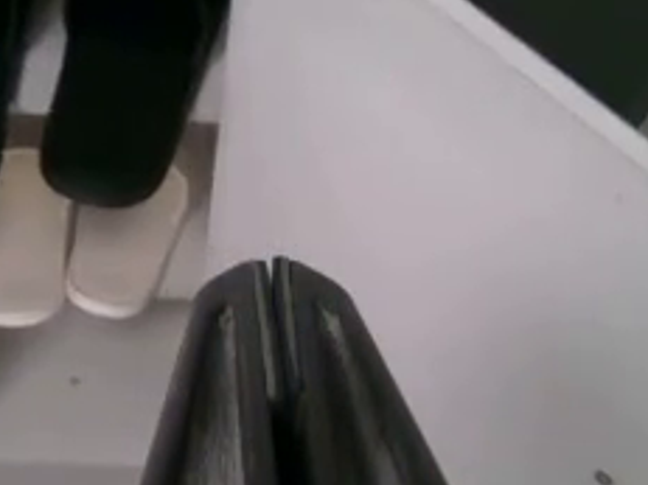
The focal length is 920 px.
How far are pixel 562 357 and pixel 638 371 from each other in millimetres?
38

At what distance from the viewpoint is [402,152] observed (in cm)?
41.2

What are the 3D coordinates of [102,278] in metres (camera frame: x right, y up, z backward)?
(-0.192, -0.031, -0.774)

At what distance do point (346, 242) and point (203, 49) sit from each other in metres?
0.206

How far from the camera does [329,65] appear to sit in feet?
1.365

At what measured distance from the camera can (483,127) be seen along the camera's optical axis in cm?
36.5

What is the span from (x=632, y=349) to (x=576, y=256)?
1.71 inches

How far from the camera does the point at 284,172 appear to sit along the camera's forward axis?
49.7cm

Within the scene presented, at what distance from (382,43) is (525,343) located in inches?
5.76

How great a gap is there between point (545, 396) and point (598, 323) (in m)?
0.066

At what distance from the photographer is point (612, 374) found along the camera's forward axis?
0.387 meters

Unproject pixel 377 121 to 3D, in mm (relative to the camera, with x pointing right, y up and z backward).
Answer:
(22, 52, -413)

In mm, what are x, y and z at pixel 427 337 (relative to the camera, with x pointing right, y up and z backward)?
(52, -50, -477)

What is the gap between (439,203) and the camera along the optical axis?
1.349 ft

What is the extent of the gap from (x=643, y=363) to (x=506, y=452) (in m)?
0.131

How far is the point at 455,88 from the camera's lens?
0.365 m

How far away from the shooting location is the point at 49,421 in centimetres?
97.5

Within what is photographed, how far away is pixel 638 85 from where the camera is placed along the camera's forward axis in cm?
52.1
